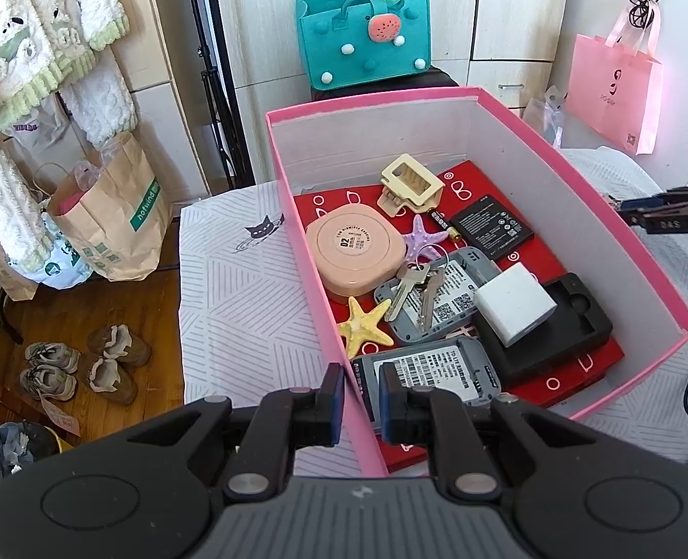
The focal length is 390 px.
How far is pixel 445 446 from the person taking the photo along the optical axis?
0.237 ft

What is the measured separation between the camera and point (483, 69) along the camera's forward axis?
1032 mm

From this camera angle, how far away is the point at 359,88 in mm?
826

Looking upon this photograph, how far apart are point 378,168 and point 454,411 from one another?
30.7cm

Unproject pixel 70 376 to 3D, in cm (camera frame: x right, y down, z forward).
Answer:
(-83.4, 29.0, 93.6)

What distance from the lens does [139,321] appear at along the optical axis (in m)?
1.09

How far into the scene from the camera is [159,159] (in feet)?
3.65

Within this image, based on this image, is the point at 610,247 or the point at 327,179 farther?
the point at 327,179

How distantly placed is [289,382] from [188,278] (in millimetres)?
141

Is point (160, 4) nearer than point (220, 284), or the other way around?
point (220, 284)

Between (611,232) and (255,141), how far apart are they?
3.336 ft

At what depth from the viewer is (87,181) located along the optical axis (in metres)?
0.84

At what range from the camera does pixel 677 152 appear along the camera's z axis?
65.9 centimetres

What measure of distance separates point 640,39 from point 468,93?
812 mm

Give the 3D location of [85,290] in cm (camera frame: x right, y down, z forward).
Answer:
(-93.6, 3.7, 117.7)

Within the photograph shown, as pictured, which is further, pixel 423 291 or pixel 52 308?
pixel 52 308

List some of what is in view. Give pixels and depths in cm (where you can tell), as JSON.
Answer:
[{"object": "charger", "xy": [514, 303], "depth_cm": 23.4}, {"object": "pink box", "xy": [302, 250]}, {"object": "compact", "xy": [353, 254], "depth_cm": 29.4}]

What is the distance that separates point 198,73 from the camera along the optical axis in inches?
42.53
